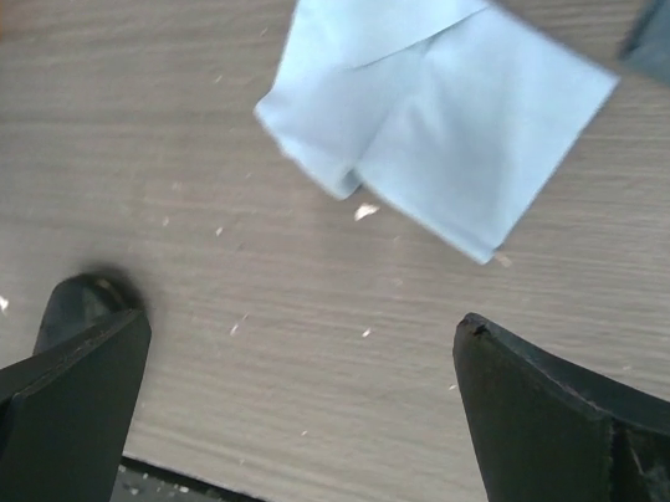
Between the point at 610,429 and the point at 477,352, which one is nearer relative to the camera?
the point at 610,429

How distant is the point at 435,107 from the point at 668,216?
100 millimetres

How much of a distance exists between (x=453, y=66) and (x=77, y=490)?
0.647 ft

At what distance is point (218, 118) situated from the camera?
26.9cm

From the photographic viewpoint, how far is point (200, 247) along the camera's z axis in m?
0.295

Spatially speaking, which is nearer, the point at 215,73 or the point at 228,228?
the point at 215,73

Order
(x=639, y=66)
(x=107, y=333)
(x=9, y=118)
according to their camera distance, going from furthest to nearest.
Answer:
(x=9, y=118)
(x=639, y=66)
(x=107, y=333)

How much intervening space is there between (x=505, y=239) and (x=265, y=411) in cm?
16.9

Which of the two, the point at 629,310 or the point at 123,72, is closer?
the point at 629,310

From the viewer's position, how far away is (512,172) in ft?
0.743

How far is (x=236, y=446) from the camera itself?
328mm

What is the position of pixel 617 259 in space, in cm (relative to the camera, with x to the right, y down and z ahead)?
(11.5, 0.3, 22.5)

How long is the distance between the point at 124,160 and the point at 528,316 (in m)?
0.226

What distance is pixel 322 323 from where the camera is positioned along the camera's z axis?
282mm

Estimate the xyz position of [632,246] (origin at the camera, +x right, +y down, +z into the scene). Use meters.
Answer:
(0.119, -0.002, 0.222)

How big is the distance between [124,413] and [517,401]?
9.2cm

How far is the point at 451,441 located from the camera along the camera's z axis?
0.904 ft

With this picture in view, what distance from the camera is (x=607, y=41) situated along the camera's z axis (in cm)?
20.5

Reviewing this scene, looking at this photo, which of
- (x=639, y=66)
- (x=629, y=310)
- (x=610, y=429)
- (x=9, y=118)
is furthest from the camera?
(x=9, y=118)

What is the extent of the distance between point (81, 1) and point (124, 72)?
4.4cm

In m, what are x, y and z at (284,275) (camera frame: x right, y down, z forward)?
(-0.027, 0.013, 0.282)

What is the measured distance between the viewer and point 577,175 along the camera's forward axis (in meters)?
0.222

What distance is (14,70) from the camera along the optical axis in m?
0.306
